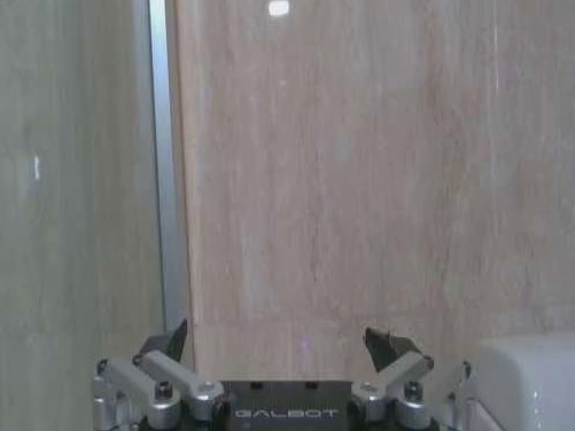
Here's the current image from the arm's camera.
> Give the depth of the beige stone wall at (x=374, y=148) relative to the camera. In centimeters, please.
Around 53.2 centimeters.
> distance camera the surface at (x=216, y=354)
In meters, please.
Around 0.532 meters.
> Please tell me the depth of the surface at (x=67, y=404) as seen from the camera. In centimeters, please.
Around 52.2 centimeters.
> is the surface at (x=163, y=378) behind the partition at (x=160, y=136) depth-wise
No.
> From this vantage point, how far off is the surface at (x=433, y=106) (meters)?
Around 0.529 meters.
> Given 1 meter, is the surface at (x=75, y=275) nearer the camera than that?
Yes.
